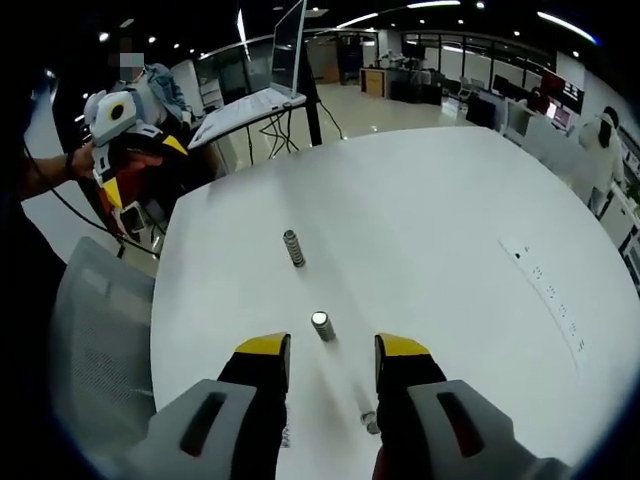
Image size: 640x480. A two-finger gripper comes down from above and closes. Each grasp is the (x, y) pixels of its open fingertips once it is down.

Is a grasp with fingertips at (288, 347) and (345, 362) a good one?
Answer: No

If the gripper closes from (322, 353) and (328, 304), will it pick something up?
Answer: Yes

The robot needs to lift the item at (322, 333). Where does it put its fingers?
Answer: [[300, 322], [349, 333]]

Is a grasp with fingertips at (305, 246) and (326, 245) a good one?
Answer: No

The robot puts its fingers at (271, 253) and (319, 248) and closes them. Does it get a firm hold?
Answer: Yes

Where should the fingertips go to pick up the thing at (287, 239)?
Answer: [[275, 254], [315, 247]]

